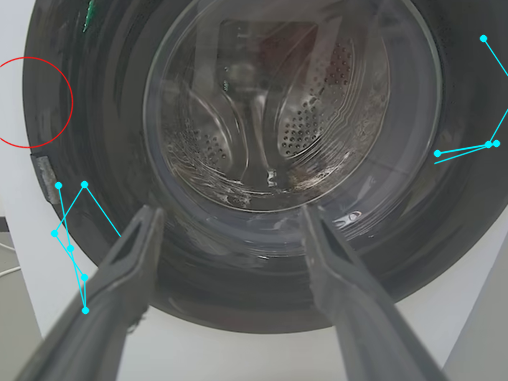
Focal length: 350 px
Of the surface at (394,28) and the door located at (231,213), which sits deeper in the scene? The door located at (231,213).
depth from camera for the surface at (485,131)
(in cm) 35.7 centimeters.
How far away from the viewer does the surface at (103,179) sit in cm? 33.3 centimeters.
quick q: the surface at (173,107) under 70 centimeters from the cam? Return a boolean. True
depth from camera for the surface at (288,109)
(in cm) 40.2 centimeters.
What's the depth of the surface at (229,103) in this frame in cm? 38.7 centimeters.
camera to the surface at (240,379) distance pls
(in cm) 52.5 centimeters.
